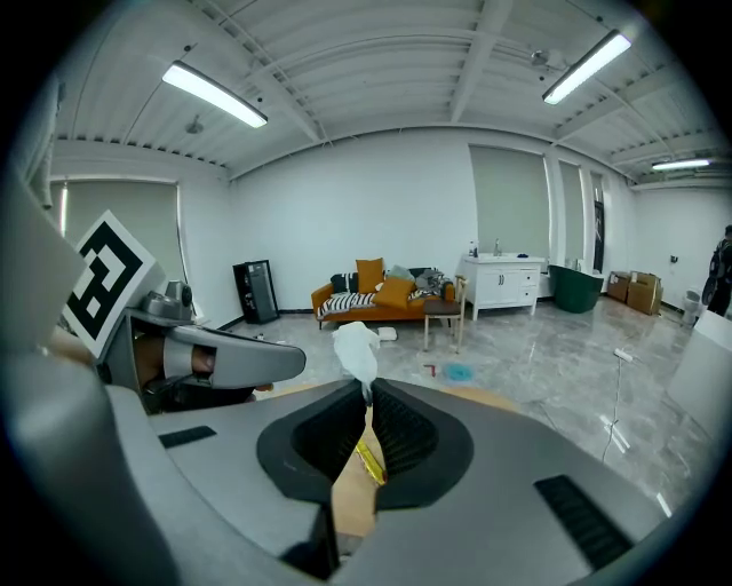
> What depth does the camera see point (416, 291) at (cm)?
209.8cm.
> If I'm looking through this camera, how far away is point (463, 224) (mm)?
2132mm.
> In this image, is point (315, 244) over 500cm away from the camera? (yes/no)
No.
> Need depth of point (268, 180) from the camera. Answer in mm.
2320mm.
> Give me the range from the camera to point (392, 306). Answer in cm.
181.3cm.
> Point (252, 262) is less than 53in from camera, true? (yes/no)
No.
